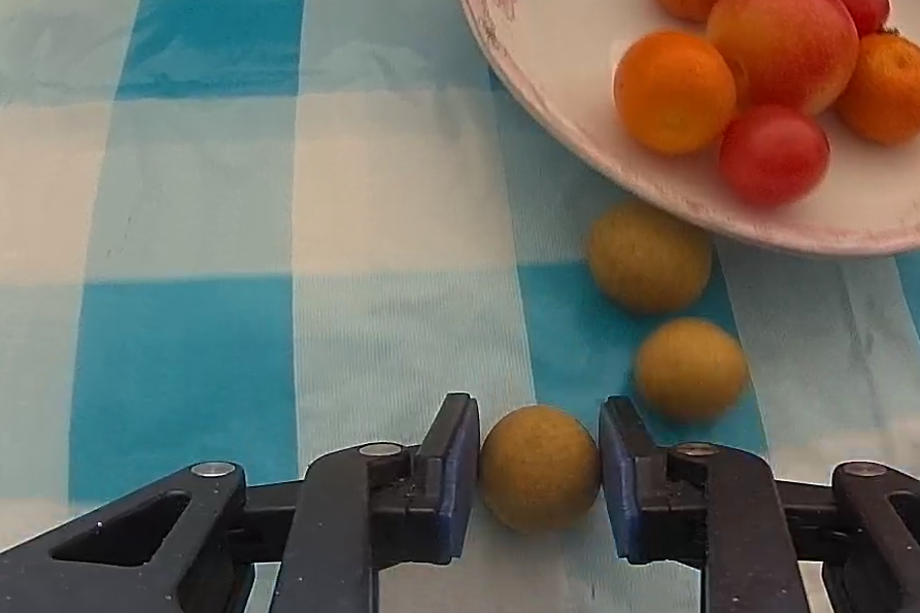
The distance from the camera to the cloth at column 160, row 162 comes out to 19.1 cm.
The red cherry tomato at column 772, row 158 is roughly 2.7 cm across.
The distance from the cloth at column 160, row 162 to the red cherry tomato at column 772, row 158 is 16.3 cm.
